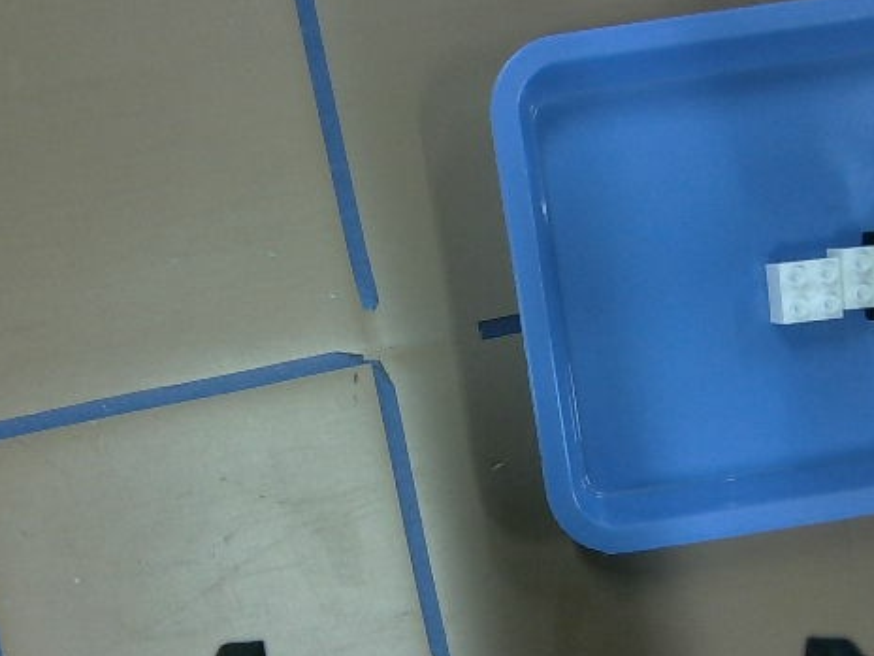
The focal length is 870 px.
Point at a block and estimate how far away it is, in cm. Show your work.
Pixel: (803, 289)
Edges: (770, 295), (841, 287)
Apparent size = sqrt((841 - 770)^2 + (295 - 287)^2) = 71 px
Physical size: about 3.6 cm
Depth = focal length * physical size / apparent size = 870 * 3.6 / 71 = 44.1 cm
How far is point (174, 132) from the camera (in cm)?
46.6
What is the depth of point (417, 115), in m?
0.469
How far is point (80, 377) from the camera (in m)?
0.472
